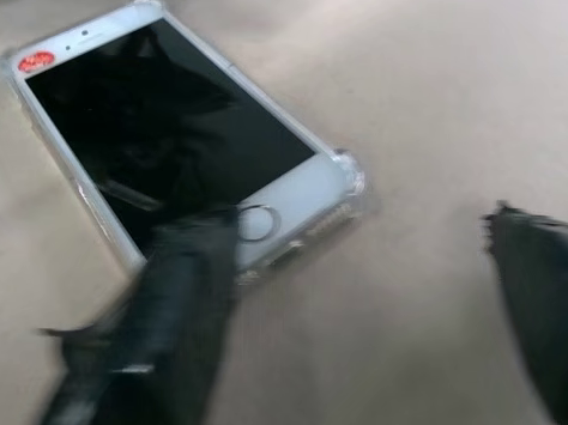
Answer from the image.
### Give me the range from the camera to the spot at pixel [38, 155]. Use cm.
The camera is 14.0 centimetres from the spot at pixel [38, 155].

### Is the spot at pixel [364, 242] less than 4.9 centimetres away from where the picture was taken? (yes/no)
no

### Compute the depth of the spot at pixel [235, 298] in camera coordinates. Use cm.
About 9.8 centimetres.

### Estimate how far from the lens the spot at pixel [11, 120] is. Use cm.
The depth is 15.1 centimetres.

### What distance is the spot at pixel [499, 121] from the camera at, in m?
About 0.129 metres.

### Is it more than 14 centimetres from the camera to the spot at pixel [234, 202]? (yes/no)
no

